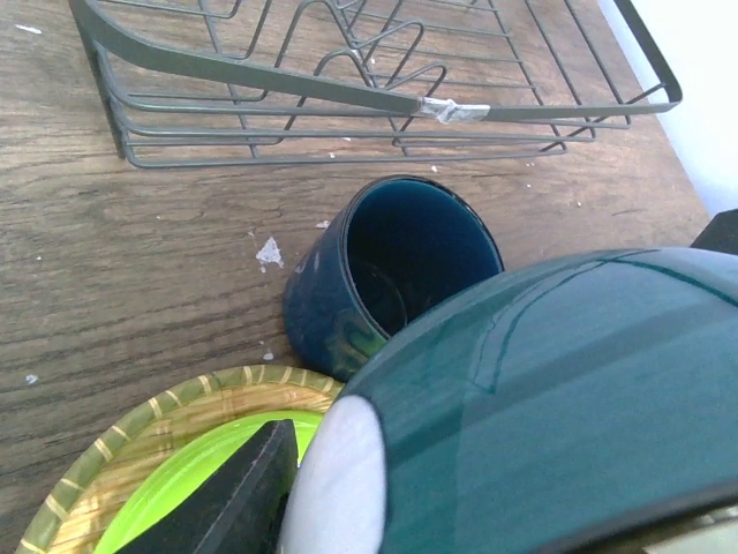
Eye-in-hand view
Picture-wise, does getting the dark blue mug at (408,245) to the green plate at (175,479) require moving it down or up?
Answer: Down
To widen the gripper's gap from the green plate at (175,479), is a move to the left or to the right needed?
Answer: Right
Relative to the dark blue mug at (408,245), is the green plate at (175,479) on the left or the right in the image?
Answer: Left
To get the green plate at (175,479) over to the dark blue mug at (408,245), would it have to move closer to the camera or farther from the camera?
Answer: Farther
